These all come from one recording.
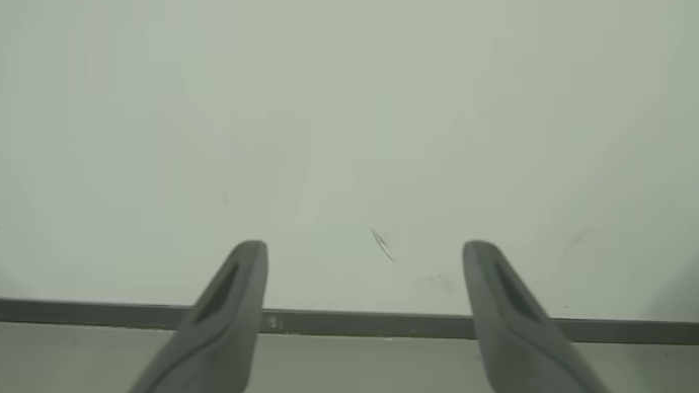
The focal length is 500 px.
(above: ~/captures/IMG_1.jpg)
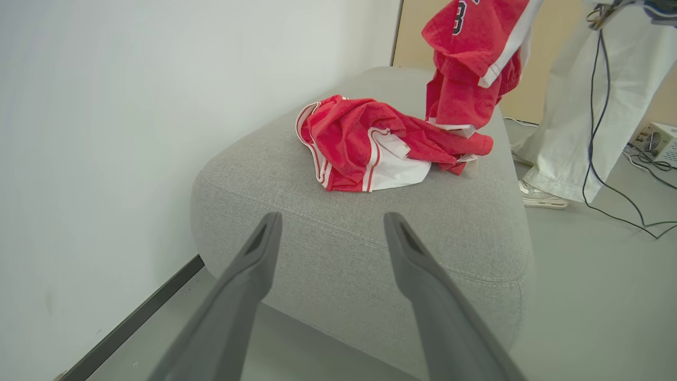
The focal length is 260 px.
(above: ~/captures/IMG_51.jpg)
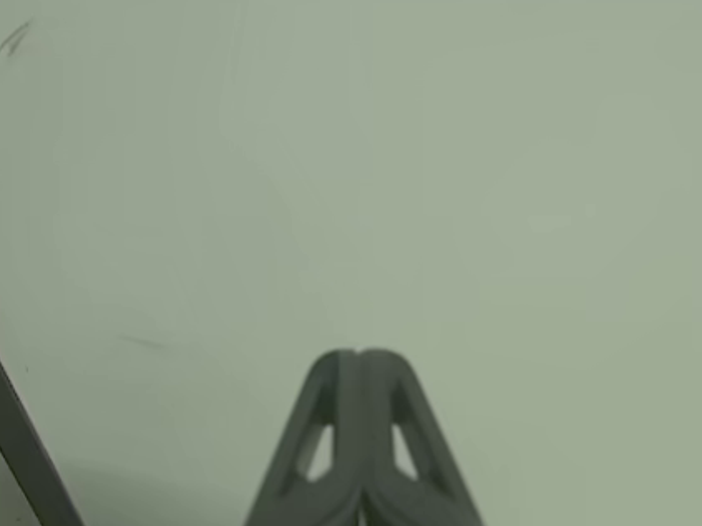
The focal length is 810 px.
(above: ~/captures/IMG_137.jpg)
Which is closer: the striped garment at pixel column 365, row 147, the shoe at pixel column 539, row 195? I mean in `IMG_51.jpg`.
The striped garment.
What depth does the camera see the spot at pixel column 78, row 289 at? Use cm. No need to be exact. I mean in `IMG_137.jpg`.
About 73 centimeters.
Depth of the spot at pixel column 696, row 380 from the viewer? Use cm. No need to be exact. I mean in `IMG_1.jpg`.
About 74 centimeters.
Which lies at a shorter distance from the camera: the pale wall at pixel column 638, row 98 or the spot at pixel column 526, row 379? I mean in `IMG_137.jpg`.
The pale wall at pixel column 638, row 98.
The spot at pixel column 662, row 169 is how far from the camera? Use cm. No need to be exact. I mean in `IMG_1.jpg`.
About 60 centimeters.
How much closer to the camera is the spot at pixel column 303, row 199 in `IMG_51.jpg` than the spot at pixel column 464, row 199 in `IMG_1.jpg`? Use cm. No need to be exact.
26 centimeters.
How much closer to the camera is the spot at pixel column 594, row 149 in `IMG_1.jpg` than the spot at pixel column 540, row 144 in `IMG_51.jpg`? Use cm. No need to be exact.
31 centimeters.
